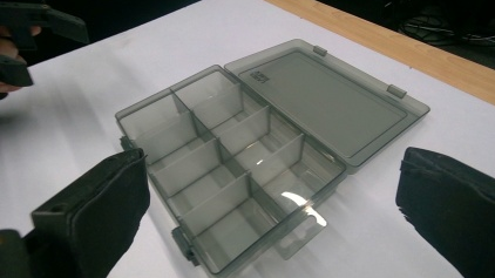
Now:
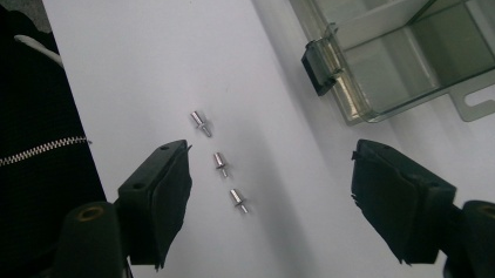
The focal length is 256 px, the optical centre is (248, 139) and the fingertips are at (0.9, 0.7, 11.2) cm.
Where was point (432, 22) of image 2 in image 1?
[266, 191]
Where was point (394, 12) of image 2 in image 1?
[231, 191]
